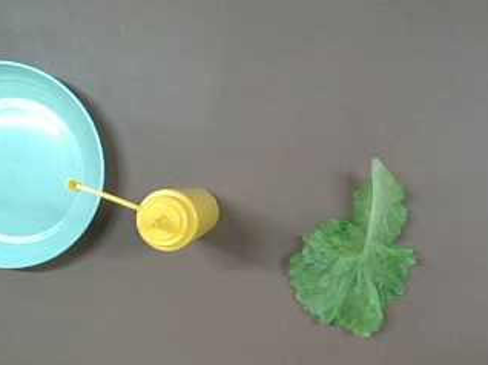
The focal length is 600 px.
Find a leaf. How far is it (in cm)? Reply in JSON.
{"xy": [349, 270], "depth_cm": 59.2}
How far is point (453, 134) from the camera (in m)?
0.582
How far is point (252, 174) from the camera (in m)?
0.592
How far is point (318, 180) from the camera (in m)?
0.592
